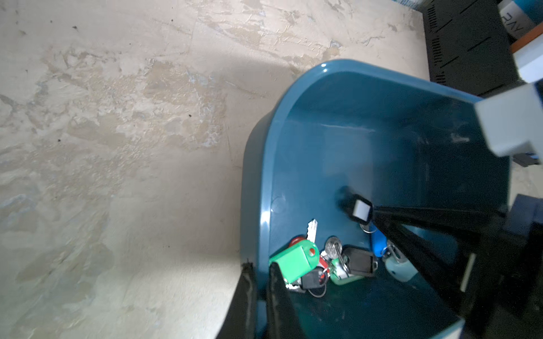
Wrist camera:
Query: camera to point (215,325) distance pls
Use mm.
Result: 141 millimetres
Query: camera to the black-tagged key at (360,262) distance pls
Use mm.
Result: 181 millimetres
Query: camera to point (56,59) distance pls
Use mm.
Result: 148 millimetres
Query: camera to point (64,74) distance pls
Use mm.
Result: 148 millimetres
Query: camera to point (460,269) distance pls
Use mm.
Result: 123 millimetres
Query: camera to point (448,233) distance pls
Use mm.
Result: 138 millimetres
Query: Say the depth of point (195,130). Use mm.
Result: 172 millimetres
